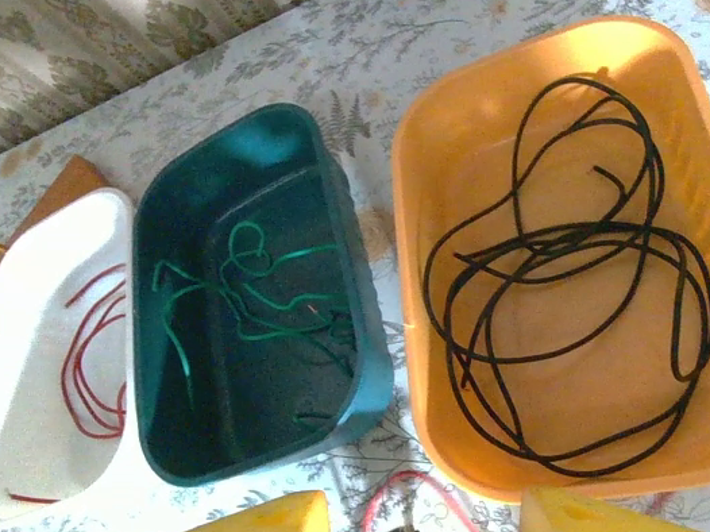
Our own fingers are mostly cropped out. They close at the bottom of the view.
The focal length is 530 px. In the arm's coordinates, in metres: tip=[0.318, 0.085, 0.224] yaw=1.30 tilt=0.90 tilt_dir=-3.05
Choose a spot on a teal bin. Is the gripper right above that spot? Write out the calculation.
Teal bin: pixel (367, 328)
Spot straight below the gripper: (584, 518)
Error right in the picture ≈ -0.094 m
Error up in the picture ≈ 0.098 m
Picture right, in the arm's axes = (cos(yaw), sin(yaw)) = (cos(1.30), sin(1.30)) = (0.267, 0.964)
Picture up, in the arm's axes = (-sin(yaw), cos(yaw)) = (-0.964, 0.267)
Move = error right · picture right + error up · picture up = -0.094 · (0.267, 0.964) + 0.098 · (-0.964, 0.267) = (-0.120, -0.064) m
Goal = tip + move = (0.318, 0.085) + (-0.120, -0.064) = (0.198, 0.021) m
Length of the move = √((-0.120)² + (-0.064)²) = 0.136 m
Lined up (within 0.02 m)? 0.136 ≥ 0.02, so no
